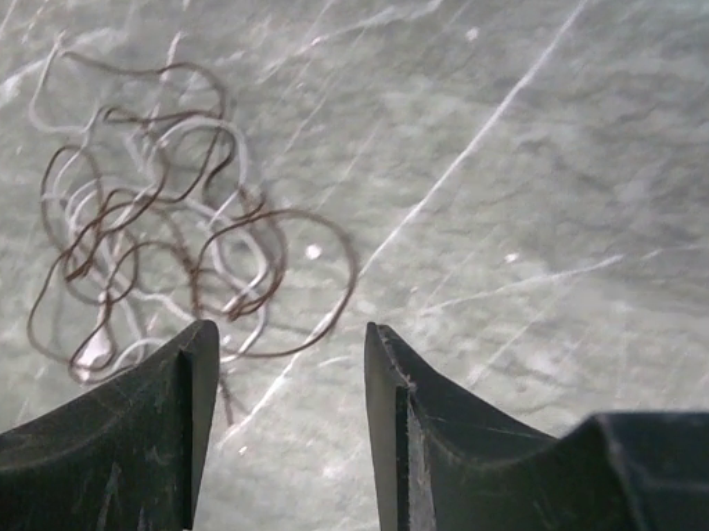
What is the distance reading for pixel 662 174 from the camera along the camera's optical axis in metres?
0.268

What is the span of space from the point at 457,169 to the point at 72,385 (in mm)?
258

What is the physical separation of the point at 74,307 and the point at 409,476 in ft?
1.072

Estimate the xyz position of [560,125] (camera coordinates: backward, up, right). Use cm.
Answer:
(-27.9, 6.4, 9.3)

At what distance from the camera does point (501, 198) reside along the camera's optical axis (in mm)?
286

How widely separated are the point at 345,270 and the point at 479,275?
6.6cm

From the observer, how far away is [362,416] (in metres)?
0.304

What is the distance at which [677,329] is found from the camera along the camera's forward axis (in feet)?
0.873

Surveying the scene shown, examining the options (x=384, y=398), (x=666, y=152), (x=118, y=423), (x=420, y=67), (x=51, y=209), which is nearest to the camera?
(x=118, y=423)

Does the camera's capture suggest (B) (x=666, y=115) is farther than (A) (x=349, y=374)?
No

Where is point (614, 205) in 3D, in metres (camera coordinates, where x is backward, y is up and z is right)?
(-0.273, 0.027, 0.114)

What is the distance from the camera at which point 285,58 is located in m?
0.316

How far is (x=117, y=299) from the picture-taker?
1.125ft

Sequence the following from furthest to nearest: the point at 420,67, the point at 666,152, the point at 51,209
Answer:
1. the point at 51,209
2. the point at 420,67
3. the point at 666,152

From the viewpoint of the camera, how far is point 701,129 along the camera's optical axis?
0.264 meters

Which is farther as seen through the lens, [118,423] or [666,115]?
[666,115]

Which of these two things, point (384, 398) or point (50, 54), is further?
point (50, 54)

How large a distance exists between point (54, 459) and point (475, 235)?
9.65 inches

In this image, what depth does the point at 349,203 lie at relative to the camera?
1.004ft

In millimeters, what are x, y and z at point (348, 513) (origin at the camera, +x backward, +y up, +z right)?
(-306, -126, -4)

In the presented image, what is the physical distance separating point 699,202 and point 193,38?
267 millimetres

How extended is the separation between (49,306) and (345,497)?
0.213 meters

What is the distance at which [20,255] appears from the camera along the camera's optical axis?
0.365m
